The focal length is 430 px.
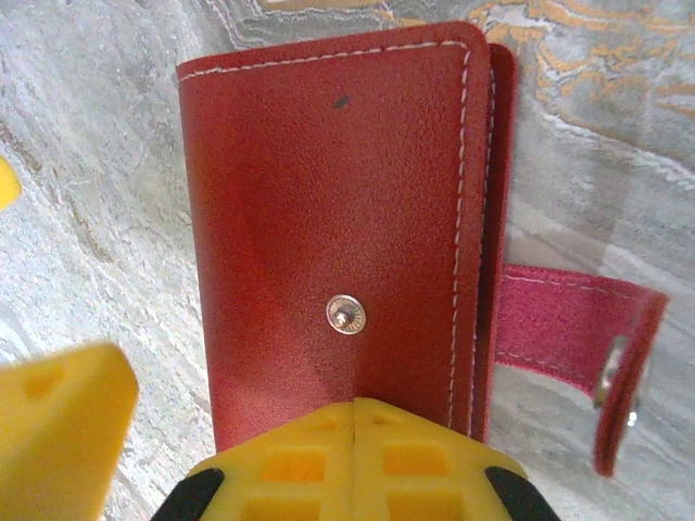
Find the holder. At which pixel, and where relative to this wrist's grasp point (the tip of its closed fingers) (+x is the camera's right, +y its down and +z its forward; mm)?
(337, 217), offset (-3, -44, -13)

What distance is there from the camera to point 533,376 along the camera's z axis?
0.087m

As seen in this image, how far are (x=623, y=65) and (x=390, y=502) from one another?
7.7 centimetres

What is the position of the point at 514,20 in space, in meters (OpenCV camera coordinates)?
(0.030, -0.043, 0.076)

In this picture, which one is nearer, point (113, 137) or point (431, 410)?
point (431, 410)

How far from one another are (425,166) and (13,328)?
247 mm

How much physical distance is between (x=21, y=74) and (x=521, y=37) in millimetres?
187

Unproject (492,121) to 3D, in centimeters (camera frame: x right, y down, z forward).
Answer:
(2.5, -2.5, 7.4)

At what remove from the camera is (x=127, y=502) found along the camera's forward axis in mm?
194

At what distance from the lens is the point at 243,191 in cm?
8.7

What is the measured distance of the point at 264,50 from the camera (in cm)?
7.8

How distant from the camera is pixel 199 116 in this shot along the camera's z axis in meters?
0.087

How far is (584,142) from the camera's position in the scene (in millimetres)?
74

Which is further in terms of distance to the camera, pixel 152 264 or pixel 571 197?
pixel 152 264

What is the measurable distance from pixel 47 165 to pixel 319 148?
150mm

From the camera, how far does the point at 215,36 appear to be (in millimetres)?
112

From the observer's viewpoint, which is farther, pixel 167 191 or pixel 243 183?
pixel 167 191

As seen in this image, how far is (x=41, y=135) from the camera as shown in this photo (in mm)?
167
